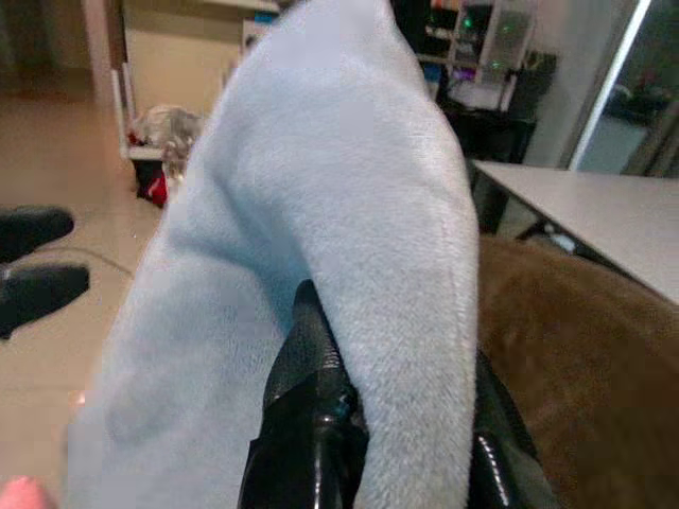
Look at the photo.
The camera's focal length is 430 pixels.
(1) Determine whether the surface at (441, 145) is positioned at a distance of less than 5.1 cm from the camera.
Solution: no
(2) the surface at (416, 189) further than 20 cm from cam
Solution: no
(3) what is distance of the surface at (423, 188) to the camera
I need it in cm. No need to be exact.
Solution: 7 cm
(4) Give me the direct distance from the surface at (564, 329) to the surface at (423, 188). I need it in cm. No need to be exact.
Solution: 54 cm
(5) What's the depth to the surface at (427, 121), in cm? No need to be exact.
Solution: 9 cm
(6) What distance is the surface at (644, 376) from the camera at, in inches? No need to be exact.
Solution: 17 in
